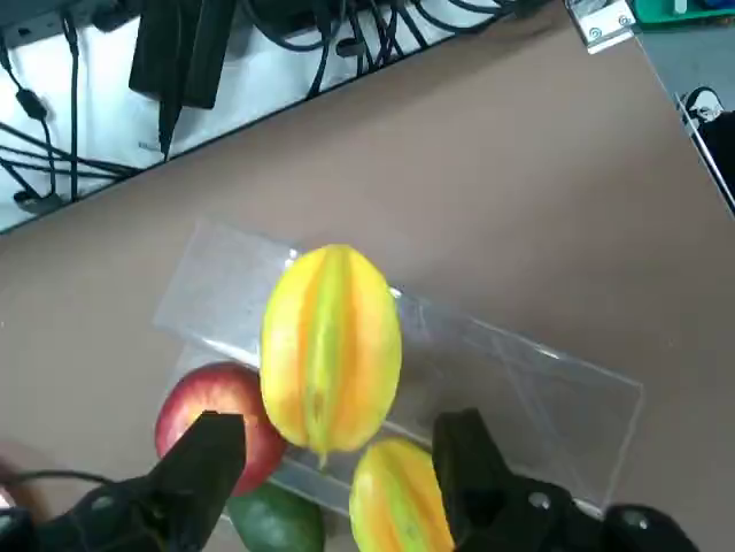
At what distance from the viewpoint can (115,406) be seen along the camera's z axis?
1.361 ft

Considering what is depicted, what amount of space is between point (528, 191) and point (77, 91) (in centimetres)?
46.3

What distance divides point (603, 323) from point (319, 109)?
33.5cm

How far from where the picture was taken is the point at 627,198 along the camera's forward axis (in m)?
0.414

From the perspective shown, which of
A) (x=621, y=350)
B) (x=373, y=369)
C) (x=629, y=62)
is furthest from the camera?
(x=629, y=62)

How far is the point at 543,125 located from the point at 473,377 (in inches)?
11.11

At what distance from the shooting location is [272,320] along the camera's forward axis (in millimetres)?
218

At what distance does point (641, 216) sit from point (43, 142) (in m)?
0.586

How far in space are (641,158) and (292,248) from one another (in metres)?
0.351

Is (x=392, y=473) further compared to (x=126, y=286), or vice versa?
(x=126, y=286)

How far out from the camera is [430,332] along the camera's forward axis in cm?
26.7

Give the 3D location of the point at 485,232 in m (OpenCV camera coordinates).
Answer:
(0.107, -0.045, 0.416)

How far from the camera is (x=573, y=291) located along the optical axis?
16.04 inches

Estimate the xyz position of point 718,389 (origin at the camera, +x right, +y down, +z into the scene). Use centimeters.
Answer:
(31.0, 9.7, 39.3)

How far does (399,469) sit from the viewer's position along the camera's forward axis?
26.6 centimetres

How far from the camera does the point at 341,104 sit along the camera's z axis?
1.424 ft

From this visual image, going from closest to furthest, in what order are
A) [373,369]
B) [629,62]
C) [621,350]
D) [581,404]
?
[373,369], [581,404], [621,350], [629,62]

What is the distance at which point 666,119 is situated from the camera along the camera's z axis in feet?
1.379

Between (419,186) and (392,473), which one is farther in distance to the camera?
(419,186)

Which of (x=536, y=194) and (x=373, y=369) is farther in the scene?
(x=536, y=194)

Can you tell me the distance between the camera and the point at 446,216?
419 millimetres

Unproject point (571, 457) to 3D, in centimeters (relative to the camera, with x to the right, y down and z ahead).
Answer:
(11.5, 10.1, 25.2)

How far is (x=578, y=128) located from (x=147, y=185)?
1.383ft
